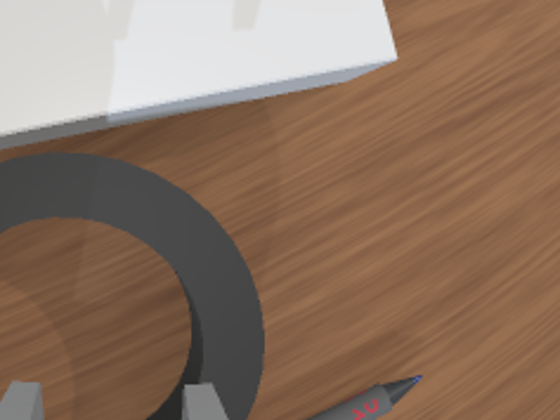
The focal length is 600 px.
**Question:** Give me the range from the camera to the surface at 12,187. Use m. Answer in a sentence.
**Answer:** The distance from the camera to the surface at 12,187 is 0.147 metres.

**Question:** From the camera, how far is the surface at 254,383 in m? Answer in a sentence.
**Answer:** Relative to the camera, the surface at 254,383 sits at a depth of 0.168 metres.

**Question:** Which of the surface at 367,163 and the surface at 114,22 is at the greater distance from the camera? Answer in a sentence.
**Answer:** In terms of distance to the camera, between the surface at 367,163 and the surface at 114,22 the larger belongs to the surface at 367,163.

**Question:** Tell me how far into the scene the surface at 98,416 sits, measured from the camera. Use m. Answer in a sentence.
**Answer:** The range from the camera to the surface at 98,416 is 0.180 metres.

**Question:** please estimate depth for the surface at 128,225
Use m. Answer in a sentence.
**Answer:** The camera is separated from the surface at 128,225 by 0.156 metres.

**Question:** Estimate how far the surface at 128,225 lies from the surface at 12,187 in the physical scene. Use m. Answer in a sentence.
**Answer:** The 3D distance between the surface at 12,187 and the surface at 128,225 comes to 0.033 metres.

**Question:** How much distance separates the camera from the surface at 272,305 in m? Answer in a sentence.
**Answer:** The camera is separated from the surface at 272,305 by 0.194 metres.

